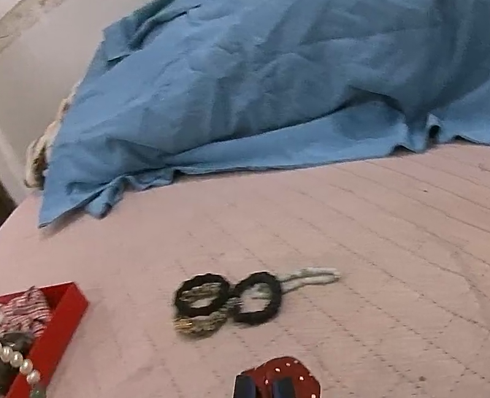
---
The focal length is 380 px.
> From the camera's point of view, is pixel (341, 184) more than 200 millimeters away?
yes
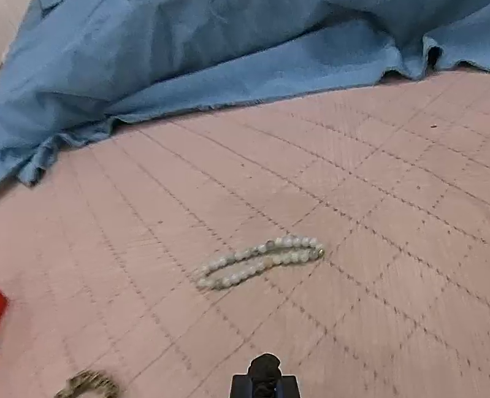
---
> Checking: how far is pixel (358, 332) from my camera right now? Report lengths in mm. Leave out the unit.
171
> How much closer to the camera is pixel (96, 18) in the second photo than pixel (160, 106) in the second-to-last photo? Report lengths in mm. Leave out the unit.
129
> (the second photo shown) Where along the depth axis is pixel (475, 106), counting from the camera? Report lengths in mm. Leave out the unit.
288
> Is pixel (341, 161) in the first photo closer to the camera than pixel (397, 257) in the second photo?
no
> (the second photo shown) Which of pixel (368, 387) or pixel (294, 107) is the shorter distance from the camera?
pixel (368, 387)
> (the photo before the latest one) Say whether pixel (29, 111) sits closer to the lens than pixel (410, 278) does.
no
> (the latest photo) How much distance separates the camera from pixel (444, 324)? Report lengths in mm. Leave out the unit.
157
